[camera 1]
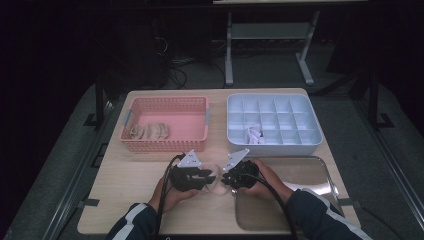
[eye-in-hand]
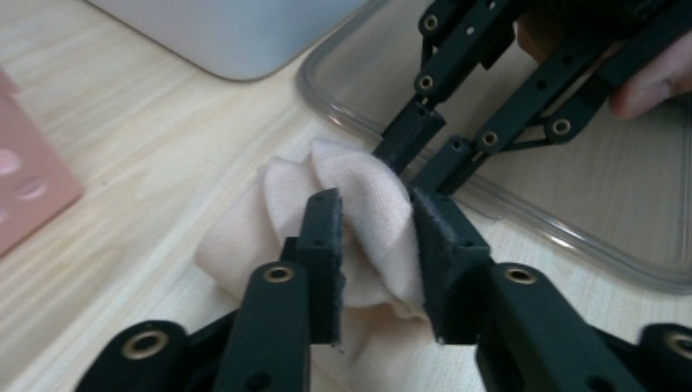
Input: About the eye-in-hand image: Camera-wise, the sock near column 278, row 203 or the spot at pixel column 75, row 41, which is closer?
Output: the sock near column 278, row 203
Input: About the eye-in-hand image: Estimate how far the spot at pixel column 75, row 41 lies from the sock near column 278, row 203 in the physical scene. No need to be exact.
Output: 8 in
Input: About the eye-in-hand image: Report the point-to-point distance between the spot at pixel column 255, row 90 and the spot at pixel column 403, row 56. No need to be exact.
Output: 4 in
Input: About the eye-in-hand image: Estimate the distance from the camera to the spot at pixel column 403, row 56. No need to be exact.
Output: 9 in
